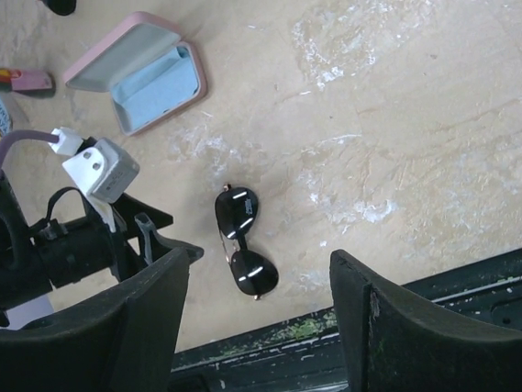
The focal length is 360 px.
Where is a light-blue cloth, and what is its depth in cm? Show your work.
Position in the image: (164, 84)
Endpoints: (145, 67), (170, 108)
Size in pixels = sqrt((170 - 145)^2 + (108 - 67)^2) = 48 px
True size ≈ 5.9 cm
Distance from the camera = focal length * true size / size in pixels = 360 * 5.9 / 48 = 44.2 cm
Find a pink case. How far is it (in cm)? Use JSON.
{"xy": [144, 37], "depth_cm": 40.6}
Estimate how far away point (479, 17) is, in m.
0.294
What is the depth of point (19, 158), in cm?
69.7
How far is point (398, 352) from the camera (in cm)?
8.0
